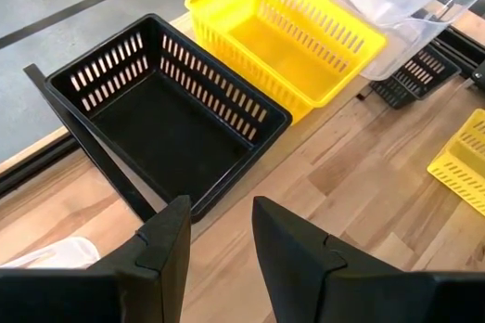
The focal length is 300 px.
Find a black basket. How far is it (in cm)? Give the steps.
Pixel: (427, 71)
Edge pixels: (384, 99), (446, 58)
Span in the image = √((446 - 384)² + (99 - 58)²) = 74 px
Actual span ≈ 12.5 cm
Distance from the camera = focal length × actual span / span in the image = 300 × 12.5 / 74 = 50.7 cm
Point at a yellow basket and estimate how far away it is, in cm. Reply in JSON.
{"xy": [462, 165], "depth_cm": 39.9}
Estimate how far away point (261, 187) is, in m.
0.416
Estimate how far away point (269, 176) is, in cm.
42.5
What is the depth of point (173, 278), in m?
0.069
